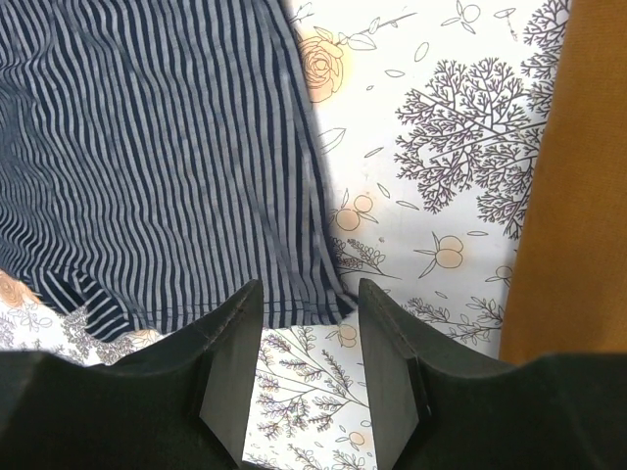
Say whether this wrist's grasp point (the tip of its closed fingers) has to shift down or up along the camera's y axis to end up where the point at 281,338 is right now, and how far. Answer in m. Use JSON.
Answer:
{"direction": "down", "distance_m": 0.037}

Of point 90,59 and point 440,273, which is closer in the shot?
point 440,273

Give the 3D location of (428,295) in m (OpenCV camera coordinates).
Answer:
(0.052, 0.025, 0.174)

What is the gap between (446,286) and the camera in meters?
0.169

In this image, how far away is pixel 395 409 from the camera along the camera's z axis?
8.2cm

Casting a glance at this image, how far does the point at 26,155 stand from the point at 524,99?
0.956ft

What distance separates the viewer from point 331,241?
18.6 cm

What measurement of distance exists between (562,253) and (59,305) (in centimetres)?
32.4

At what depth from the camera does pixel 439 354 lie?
77 mm

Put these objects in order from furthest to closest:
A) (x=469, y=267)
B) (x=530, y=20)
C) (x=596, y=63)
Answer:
1. (x=469, y=267)
2. (x=530, y=20)
3. (x=596, y=63)

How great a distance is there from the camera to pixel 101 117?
219 mm

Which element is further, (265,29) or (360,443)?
(360,443)

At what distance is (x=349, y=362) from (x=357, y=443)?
5.4cm

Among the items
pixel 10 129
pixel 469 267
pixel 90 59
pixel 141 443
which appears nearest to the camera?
pixel 141 443

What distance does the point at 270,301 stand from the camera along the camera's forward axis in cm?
21.0

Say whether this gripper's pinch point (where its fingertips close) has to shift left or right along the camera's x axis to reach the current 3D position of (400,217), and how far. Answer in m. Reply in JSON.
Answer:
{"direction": "right", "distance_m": 0.039}

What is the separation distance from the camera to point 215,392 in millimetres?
79

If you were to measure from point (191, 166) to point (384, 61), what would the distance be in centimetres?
11.2

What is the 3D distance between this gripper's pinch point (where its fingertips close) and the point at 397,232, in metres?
0.049

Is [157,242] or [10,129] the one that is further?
[10,129]

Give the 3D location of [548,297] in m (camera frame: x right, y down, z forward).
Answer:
(0.079, 0.019, 0.128)

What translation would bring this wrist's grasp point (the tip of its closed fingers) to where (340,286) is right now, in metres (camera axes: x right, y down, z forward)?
(0.015, 0.004, 0.041)

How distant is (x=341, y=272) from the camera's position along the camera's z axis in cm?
18.9

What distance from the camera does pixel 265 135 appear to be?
0.181m

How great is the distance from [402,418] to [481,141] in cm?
11.1

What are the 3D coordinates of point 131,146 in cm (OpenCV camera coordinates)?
(-10.3, -5.3, 21.7)

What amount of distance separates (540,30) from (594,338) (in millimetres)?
102
